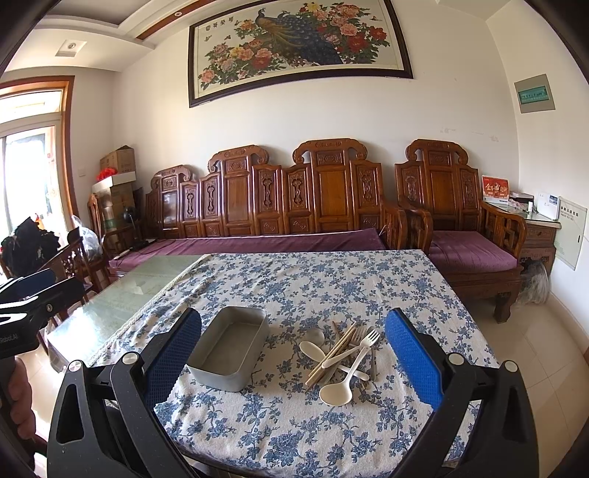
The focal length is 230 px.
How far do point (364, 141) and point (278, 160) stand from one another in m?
0.649

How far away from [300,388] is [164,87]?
247.9 cm

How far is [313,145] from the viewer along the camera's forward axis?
1.469m

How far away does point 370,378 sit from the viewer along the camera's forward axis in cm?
35.5

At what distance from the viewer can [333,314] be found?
556 mm

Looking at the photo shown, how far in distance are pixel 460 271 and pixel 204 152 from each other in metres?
1.966

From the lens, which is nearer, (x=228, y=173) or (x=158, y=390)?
(x=158, y=390)

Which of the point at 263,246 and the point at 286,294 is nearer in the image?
the point at 286,294

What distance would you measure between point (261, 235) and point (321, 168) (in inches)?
25.24

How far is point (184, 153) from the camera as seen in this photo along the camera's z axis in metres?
1.714

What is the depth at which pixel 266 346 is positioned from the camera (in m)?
0.473

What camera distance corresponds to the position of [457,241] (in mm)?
1100

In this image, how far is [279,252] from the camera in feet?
4.261

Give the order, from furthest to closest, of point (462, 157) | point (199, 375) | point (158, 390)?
1. point (462, 157)
2. point (199, 375)
3. point (158, 390)

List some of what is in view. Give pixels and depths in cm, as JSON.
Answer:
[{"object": "empty grey metal tray", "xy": [230, 348], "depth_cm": 46.7}, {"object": "armchair", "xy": [464, 221], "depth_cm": 128.5}, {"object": "white fork", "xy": [363, 344], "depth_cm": 43.8}, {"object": "blue-flowered tablecloth", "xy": [313, 279], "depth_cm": 73.2}]

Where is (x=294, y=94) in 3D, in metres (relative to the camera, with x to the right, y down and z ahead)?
(0.011, -1.132, 1.390)

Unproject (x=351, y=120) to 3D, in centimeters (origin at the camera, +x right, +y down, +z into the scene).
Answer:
(40.8, -90.7, 138.3)

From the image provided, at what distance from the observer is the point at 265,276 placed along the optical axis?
78.8cm
